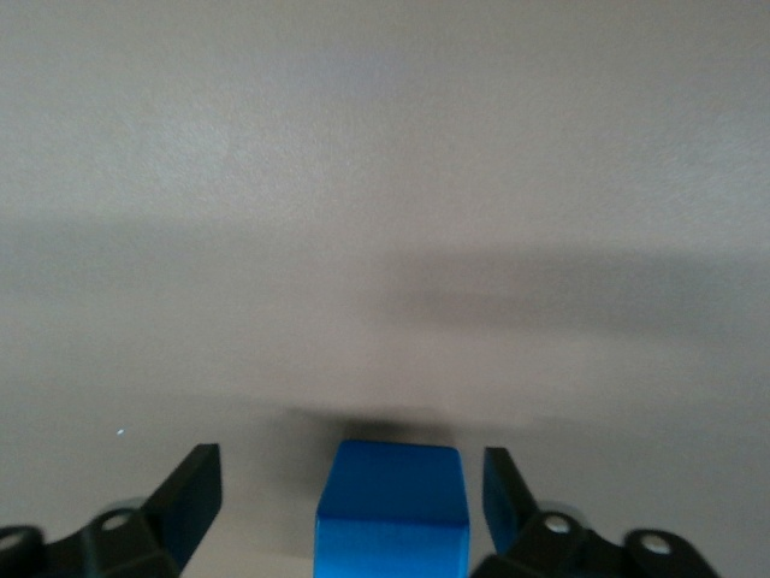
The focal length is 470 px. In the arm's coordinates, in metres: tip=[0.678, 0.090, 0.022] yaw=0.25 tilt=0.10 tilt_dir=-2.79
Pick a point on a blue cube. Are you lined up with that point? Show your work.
Blue cube: at (391, 506)
Going straight down, the gripper lands at: (359, 452)
Error right in the picture ≈ 0.014 m
Error up in the picture ≈ -0.007 m
Picture right, in the arm's axes = (cos(yaw), sin(yaw)) = (cos(0.25), sin(0.25)) = (0.969, 0.247)
Picture up, in the arm's axes = (-sin(yaw), cos(yaw)) = (-0.247, 0.969)
Move = error right × picture right + error up × picture up = 0.014 × (0.969, 0.247) + (-0.007) × (-0.247, 0.969) = (0.015, -0.003) m
Goal = tip + move = (0.678, 0.090) + (0.015, -0.003) = (0.693, 0.087) m
Distance to move = √(0.015² + (-0.003)²) = 0.015 m
Lined up (within 0.02 m)? 0.015 < 0.02, so yes
